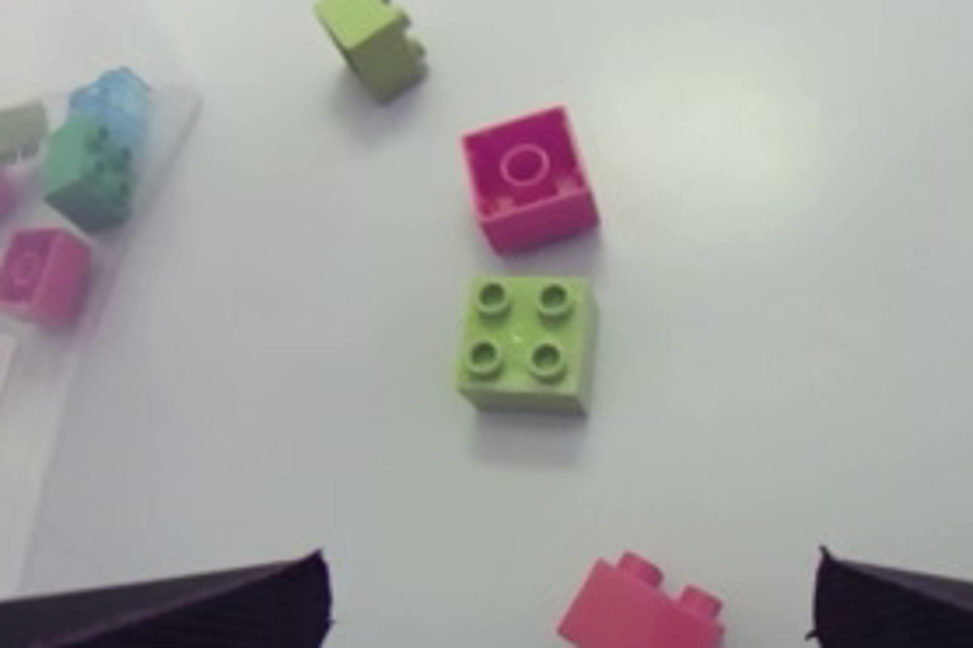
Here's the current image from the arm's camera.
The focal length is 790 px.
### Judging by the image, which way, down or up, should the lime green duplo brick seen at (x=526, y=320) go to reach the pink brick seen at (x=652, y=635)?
down

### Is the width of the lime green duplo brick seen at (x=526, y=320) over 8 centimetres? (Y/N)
N

